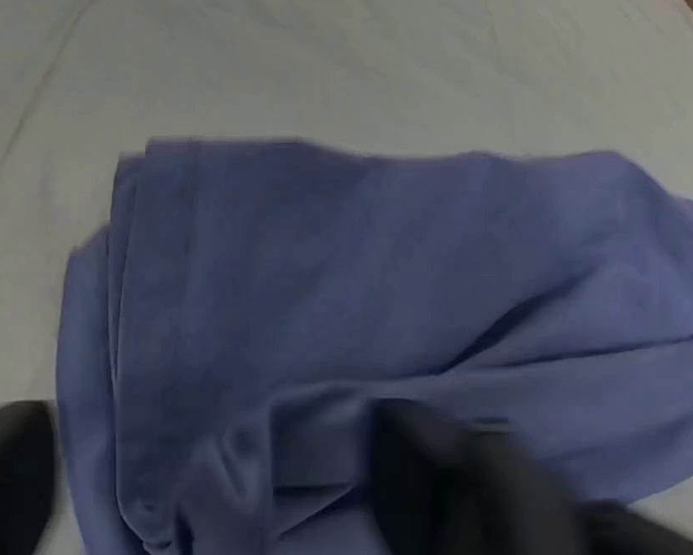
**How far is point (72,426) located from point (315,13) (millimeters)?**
approx 254 millimeters

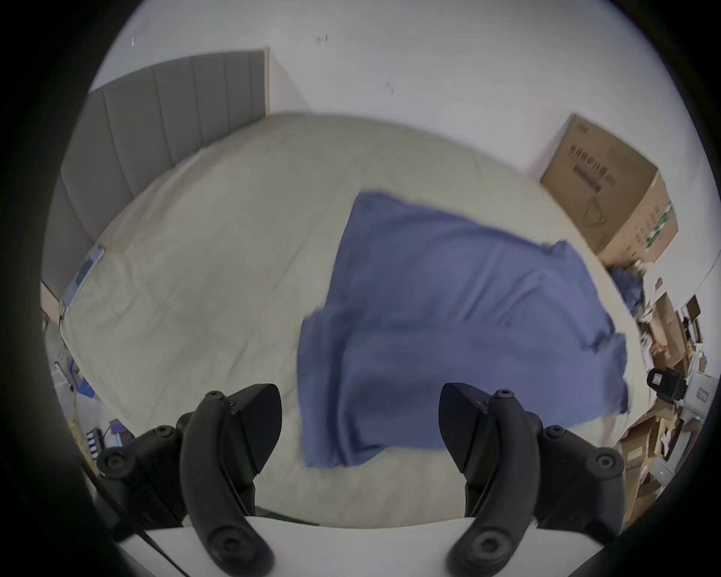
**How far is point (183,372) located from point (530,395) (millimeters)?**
approx 375 millimeters

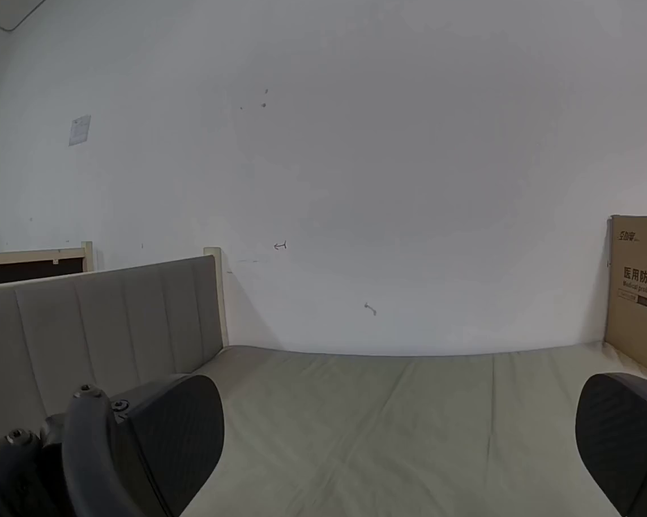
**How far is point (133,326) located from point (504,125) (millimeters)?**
approx 1343 millimeters

